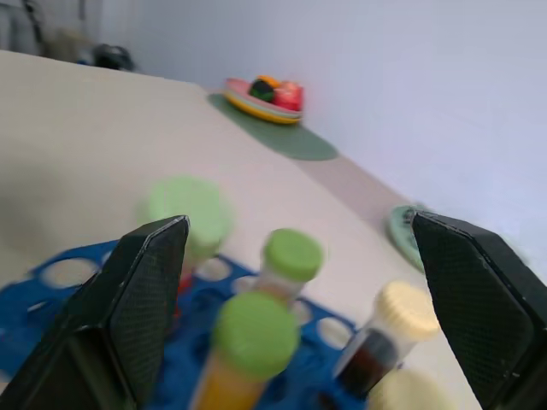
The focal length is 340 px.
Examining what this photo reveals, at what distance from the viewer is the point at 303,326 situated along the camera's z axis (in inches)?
9.42

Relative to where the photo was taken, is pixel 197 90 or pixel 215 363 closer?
pixel 215 363

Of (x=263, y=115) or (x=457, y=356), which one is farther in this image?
(x=263, y=115)

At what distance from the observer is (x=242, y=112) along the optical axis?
30.84 inches

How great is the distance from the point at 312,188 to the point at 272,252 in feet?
1.219

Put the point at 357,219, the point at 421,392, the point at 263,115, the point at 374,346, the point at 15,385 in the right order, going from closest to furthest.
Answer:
the point at 15,385 < the point at 421,392 < the point at 374,346 < the point at 357,219 < the point at 263,115

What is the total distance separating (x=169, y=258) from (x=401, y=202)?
599 mm

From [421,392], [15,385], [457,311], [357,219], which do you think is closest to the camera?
[15,385]

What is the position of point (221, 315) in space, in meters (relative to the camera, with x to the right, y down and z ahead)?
(-0.020, 0.045, 0.135)

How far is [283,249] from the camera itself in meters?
0.187

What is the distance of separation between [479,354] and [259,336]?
7.9 cm

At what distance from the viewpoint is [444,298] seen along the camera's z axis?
82 mm

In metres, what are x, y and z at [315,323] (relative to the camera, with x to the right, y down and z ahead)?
(0.033, 0.087, 0.245)

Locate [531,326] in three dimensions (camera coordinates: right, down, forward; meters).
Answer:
(0.045, 0.021, 0.058)

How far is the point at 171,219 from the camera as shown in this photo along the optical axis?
3.78 inches

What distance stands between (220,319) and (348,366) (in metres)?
0.114

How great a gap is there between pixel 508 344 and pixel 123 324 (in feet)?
0.231

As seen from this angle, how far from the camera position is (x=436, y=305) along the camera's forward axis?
8.7 centimetres

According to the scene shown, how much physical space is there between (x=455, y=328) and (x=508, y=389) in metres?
0.017

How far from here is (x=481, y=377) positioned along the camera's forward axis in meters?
0.069

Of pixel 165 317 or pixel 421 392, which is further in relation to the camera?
pixel 421 392

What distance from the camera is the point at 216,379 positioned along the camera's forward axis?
13.8cm

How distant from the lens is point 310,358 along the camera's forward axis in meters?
0.221
